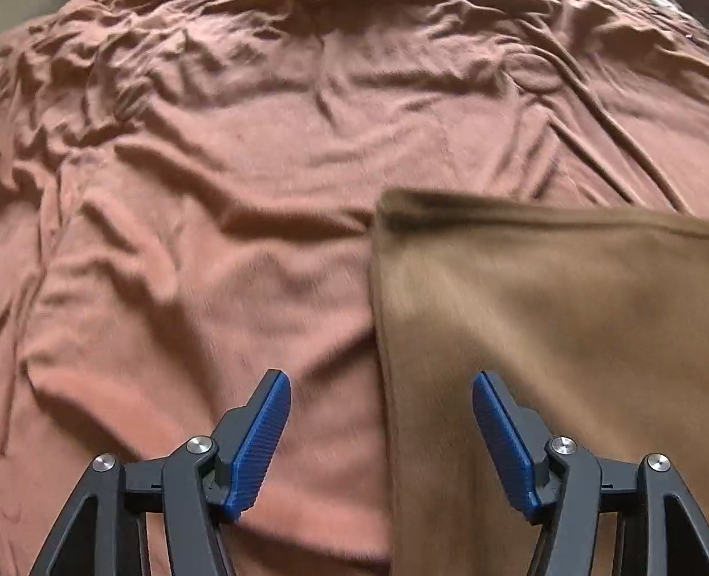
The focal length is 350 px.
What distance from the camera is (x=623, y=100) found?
8.52 inches

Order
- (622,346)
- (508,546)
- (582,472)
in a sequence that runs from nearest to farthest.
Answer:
(582,472), (508,546), (622,346)

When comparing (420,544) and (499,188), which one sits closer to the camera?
(420,544)

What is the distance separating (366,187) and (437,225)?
5.0 cm

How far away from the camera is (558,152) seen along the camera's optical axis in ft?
0.66

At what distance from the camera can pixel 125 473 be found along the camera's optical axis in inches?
2.54

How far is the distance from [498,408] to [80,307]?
24.1 cm

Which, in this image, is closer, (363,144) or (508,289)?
(508,289)

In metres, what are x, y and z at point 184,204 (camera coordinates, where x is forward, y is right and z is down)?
(0.203, -0.110, -0.053)

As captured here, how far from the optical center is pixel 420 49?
0.25 m

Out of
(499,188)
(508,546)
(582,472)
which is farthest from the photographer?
(499,188)

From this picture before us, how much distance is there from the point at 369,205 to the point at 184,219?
4.47 inches

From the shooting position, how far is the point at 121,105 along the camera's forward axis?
0.27 m

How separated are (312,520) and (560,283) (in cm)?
15.4

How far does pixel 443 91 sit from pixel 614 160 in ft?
0.46

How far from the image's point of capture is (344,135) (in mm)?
220

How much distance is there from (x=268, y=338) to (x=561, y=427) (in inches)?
5.33

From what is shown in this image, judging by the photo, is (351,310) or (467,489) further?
(351,310)

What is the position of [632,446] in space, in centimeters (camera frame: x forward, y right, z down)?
(11.0, 12.5, 7.4)

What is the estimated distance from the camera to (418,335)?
5.69 inches

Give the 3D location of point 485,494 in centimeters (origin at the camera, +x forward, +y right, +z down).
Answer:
(11.2, 5.0, 8.1)

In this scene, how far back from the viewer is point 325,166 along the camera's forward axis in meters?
0.21

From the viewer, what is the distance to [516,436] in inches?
2.98
